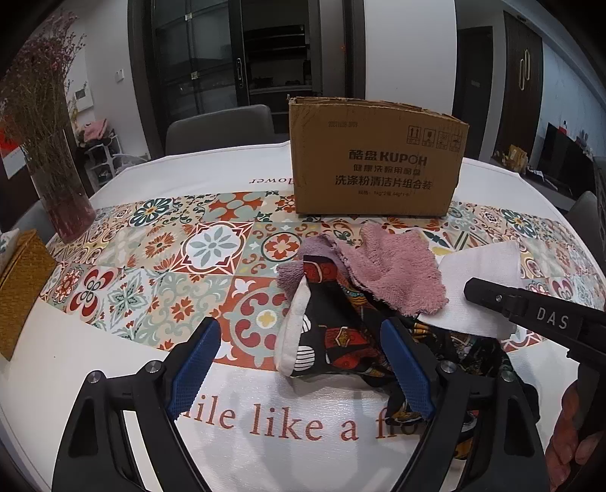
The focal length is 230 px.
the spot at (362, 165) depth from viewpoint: 26 cm
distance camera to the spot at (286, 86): 253 cm
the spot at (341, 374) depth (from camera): 17 cm
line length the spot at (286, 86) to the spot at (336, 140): 318 cm
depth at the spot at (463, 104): 216 cm
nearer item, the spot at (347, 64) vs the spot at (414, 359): The spot at (414, 359)
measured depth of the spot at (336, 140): 24 cm
